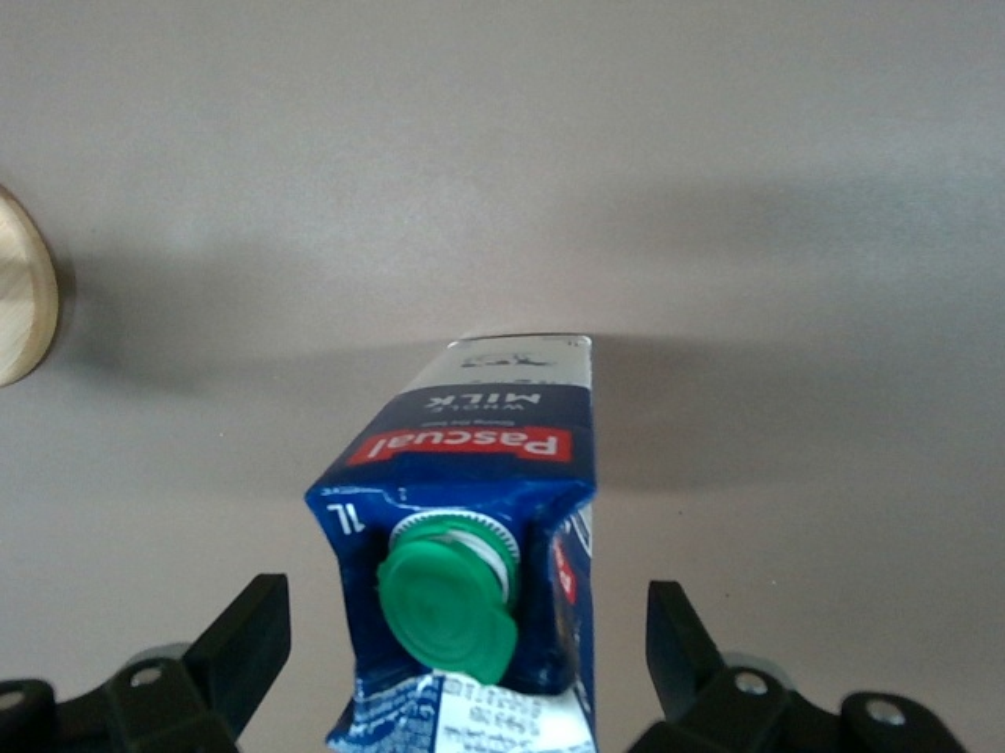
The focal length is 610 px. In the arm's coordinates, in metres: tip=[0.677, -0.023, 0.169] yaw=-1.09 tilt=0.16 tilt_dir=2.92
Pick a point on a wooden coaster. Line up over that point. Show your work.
Wooden coaster: at (29, 297)
Going straight down, the gripper lands at: (469, 613)
Gap right in the image: about -0.269 m
Gap up in the image: about 0.078 m
Image right, in the arm's axes = (cos(yaw), sin(yaw)) = (cos(-1.09), sin(-1.09)) = (0.462, -0.887)
Image up, in the arm's axes = (-sin(yaw), cos(yaw)) = (0.887, 0.462)
Move = gap right * image right + gap up * image up = -0.269 * (0.462, -0.887) + 0.078 * (0.887, 0.462) = (-0.055, 0.275) m
New position = tip + move = (0.677, -0.023) + (-0.055, 0.275) = (0.622, 0.252) m
Distance to move = sqrt((-0.055)^2 + 0.275^2) = 0.280 m
Already lined up (within 0.02 m)? 0.280 >= 0.02, so no
